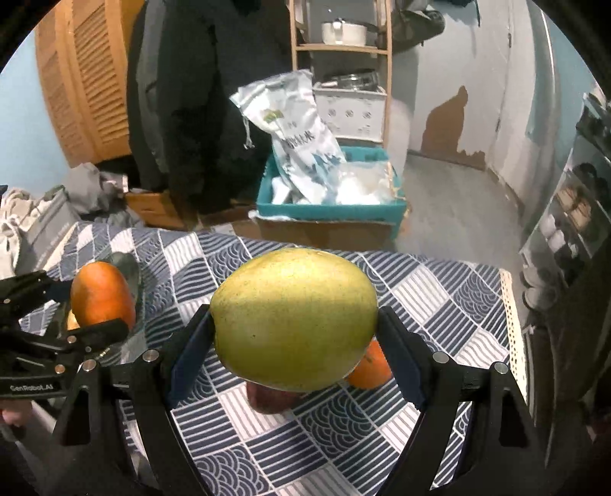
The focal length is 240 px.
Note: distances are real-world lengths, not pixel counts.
point <485, 194> to point <140, 318> straight line = 66.2 inches
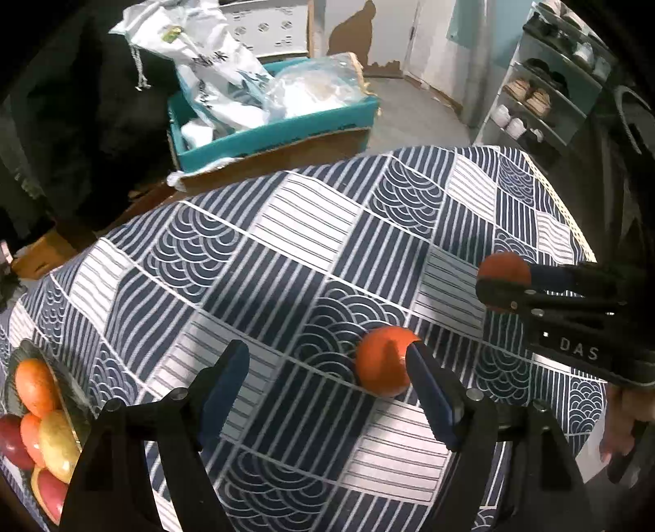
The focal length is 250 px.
point <182, 261> to point <385, 218> straight line = 7.2 inches
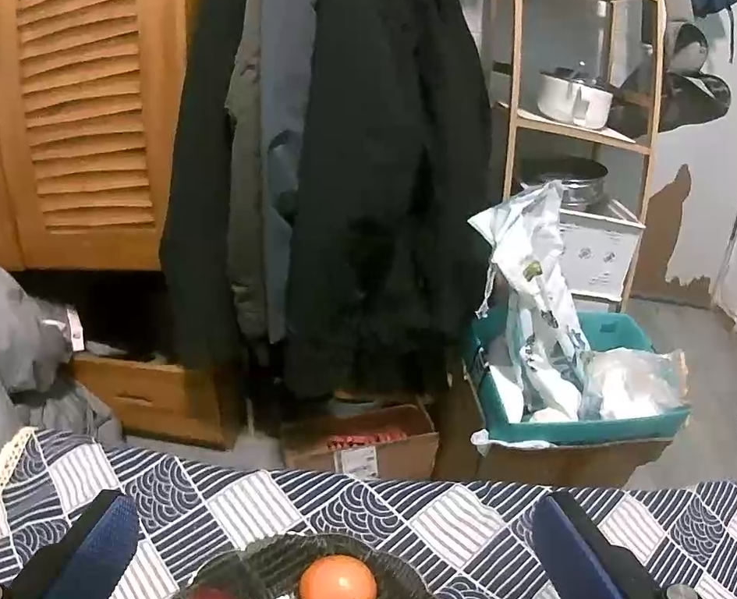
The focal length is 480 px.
point <604, 281> to point <450, 400> straight line = 15.0 inches
